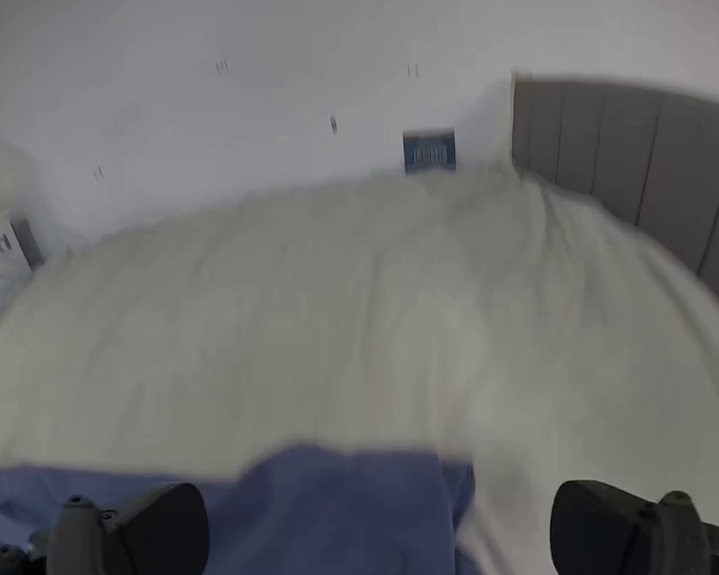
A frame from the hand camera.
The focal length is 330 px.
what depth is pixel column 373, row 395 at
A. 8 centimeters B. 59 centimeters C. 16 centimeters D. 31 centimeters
D
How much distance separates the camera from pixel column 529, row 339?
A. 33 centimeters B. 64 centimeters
A
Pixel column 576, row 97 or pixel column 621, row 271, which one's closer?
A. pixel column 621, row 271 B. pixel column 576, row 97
A
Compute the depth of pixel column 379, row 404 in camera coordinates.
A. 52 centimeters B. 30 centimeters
B
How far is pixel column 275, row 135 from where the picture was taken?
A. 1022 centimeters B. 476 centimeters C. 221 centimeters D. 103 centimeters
D
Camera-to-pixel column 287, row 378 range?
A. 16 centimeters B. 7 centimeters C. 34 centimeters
C
